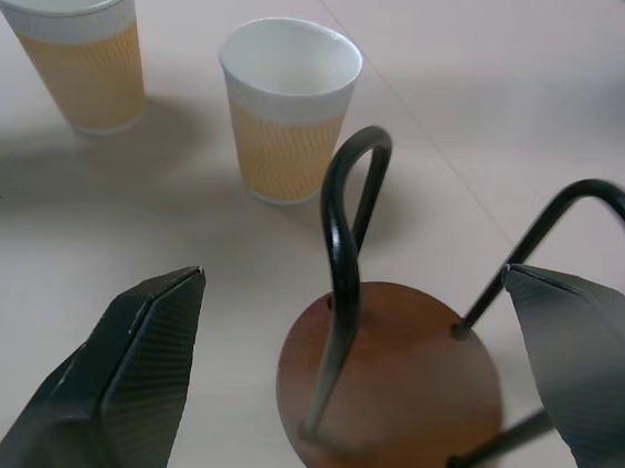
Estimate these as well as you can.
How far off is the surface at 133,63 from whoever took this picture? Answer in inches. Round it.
~11 in.
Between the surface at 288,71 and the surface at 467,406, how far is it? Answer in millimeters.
~202 mm.
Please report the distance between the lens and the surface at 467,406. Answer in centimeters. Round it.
~20 cm.
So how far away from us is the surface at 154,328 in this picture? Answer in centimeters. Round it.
~7 cm.
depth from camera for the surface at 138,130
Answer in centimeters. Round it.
~30 cm.
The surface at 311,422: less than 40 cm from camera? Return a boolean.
True
